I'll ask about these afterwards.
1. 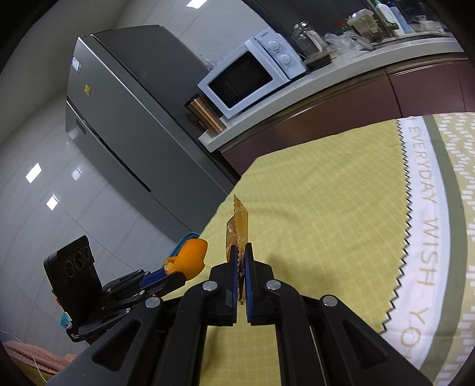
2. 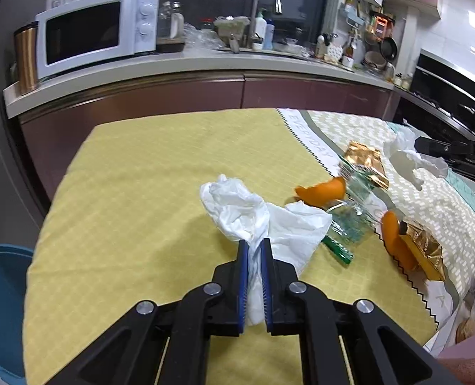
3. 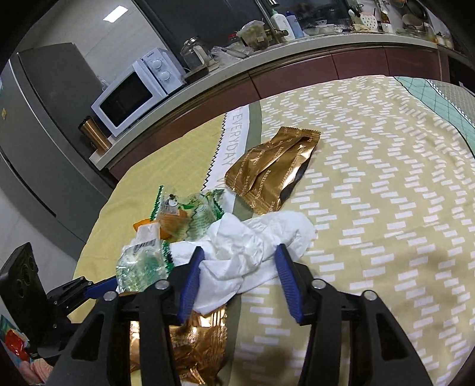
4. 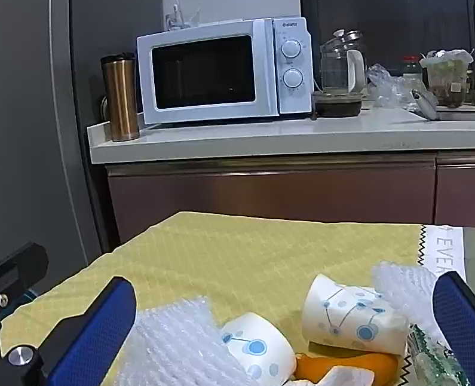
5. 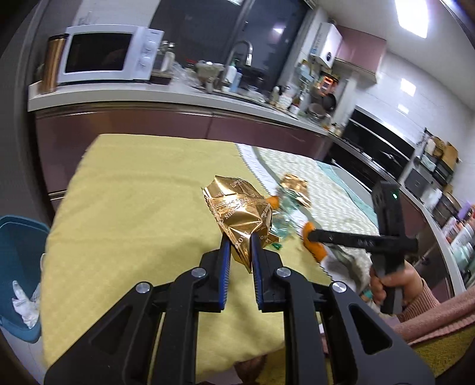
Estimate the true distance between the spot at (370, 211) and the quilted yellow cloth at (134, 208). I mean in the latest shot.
669 millimeters.
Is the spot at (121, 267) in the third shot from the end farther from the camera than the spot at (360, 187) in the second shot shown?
No.
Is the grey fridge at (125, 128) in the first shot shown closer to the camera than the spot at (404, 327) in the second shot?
No.
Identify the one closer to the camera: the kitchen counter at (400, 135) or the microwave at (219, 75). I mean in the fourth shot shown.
The kitchen counter.
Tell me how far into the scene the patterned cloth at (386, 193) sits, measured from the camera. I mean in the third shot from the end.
110 millimeters.
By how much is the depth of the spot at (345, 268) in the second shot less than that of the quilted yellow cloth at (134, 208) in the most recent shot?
40 millimeters.
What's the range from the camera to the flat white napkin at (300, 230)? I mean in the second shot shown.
131 millimeters.
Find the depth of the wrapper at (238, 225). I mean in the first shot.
119 millimeters.
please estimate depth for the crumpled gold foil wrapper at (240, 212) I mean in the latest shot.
127 millimeters.
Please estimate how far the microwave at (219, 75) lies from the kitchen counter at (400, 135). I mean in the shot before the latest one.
473 millimeters.
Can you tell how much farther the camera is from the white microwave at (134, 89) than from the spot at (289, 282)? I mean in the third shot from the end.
528 millimeters.
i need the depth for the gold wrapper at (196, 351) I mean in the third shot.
86 millimeters.
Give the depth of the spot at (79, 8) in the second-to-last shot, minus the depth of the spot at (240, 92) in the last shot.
-618 millimeters.
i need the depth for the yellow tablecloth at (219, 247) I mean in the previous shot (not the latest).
449 millimeters.
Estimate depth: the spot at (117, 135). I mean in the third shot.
750 millimeters.
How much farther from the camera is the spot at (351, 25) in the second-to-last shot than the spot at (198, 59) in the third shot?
440 millimeters.
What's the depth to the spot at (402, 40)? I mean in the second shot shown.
1269 millimeters.
